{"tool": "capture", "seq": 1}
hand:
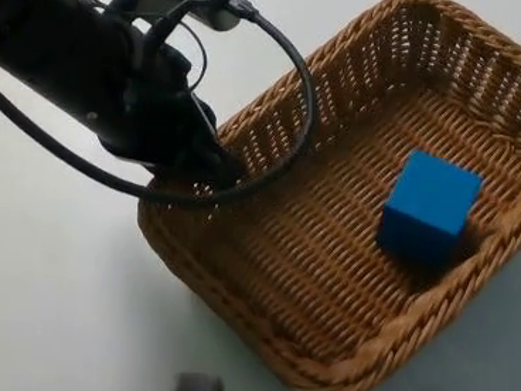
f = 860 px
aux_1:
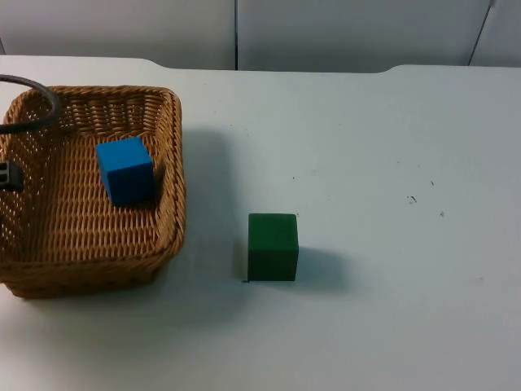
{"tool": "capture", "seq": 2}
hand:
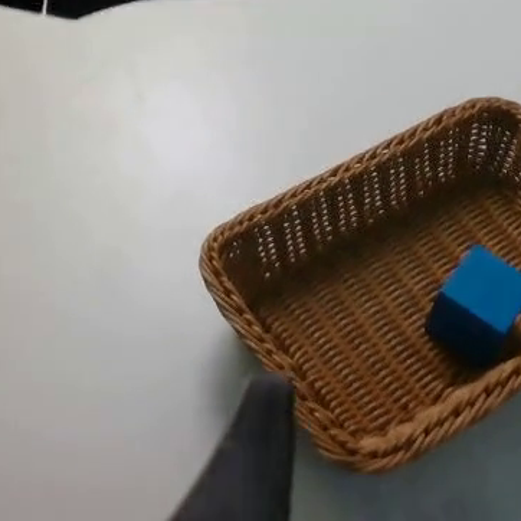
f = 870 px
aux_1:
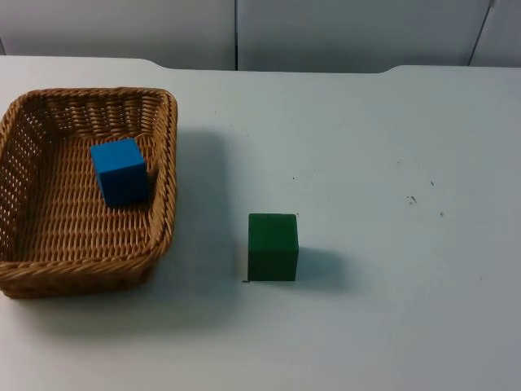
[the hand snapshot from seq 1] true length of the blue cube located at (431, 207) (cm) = 7.4
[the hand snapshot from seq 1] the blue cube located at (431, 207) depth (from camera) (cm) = 55.9
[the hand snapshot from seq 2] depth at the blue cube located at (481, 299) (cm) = 58.3
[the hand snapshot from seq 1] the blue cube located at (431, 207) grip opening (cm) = 5.1
